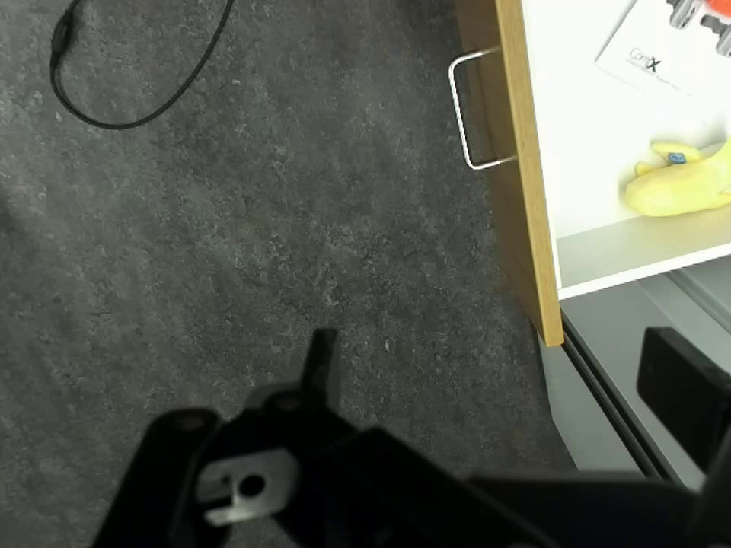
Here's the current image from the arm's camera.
which is deeper pixel 277,259 or pixel 82,511
Answer: Pixel 82,511.
Which is at a greater distance from the camera, pixel 427,205 or pixel 630,75?
Answer: Pixel 427,205.
Tell me if pixel 215,316 is beyond 4 meters from the camera. Write 1 for yes and 0 for no.
Answer: 0
Work out how far pixel 25,207 is from the camera's viewpoint.
Answer: Approximately 1.39 meters.
Find the depth of pixel 67,292.
Answer: Approximately 1.52 meters.
I'd like to know the distance between pixel 427,205 and pixel 277,259.
Answer: Approximately 0.42 meters.
Pixel 67,292 and pixel 215,316: distance?
Answer: Approximately 0.39 meters.
